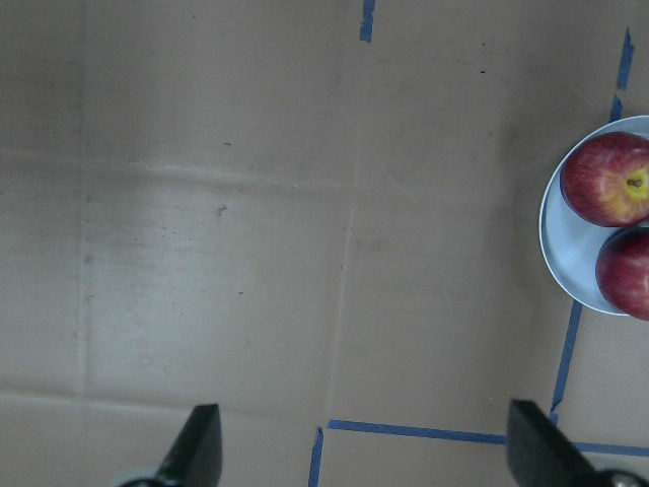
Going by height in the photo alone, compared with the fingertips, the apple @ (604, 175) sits higher.
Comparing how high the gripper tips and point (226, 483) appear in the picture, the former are higher.
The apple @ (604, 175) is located 32.0 cm from the end effector's fingertips.
